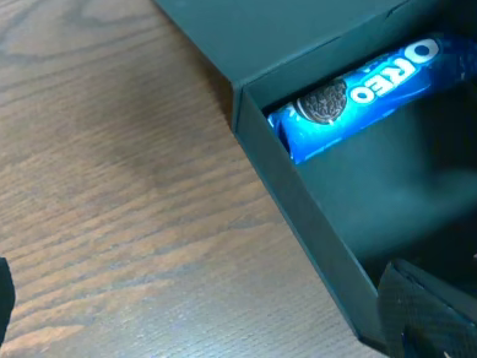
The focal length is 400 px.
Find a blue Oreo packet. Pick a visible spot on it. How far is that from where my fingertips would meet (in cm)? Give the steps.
Where the fingertips would meet: pixel (187, 278), depth ≈ 9.5 cm
Blue Oreo packet: pixel (413, 71), depth ≈ 29.5 cm
Forward = object depth - fingertip depth = 29.5 - 9.5 = 20.0 cm
Right of the fingertips ≈ 16.6 cm
Down from the fingertips ≈ -8.3 cm
Straight-line distance = √(forward² + right² + down²) = √(20.0² + 16.6² + (-8.3)²) = 27.3 cm
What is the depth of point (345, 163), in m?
0.314
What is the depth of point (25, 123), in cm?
34.3
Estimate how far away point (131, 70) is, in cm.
35.4
